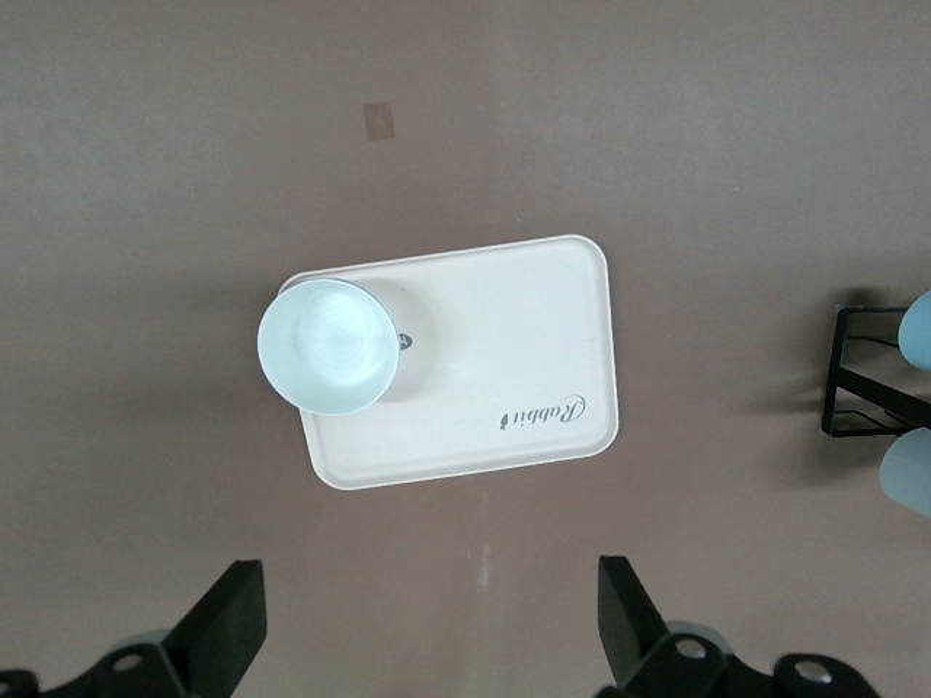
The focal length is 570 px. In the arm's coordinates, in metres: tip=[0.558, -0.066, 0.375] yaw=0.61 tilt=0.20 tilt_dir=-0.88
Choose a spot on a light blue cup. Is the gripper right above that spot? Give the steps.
Light blue cup: at (328, 335)
Going straight down, the gripper lands at: (451, 308)
Error right in the picture ≈ -0.113 m
Error up in the picture ≈ -0.019 m
Picture right, in the arm's axes = (cos(yaw), sin(yaw)) = (cos(0.61), sin(0.61)) = (0.820, 0.573)
Picture up, in the arm's axes = (-sin(yaw), cos(yaw)) = (-0.573, 0.820)
Move = error right × picture right + error up × picture up = -0.113 × (0.820, 0.573) + (-0.019) × (-0.573, 0.820) = (-0.082, -0.080) m
Goal = tip + move = (0.558, -0.066) + (-0.082, -0.080) = (0.476, -0.146) m
Distance to move = √((-0.082)² + (-0.080)²) = 0.115 m
Lined up (within 0.02 m)? 0.115 ≥ 0.02, so no
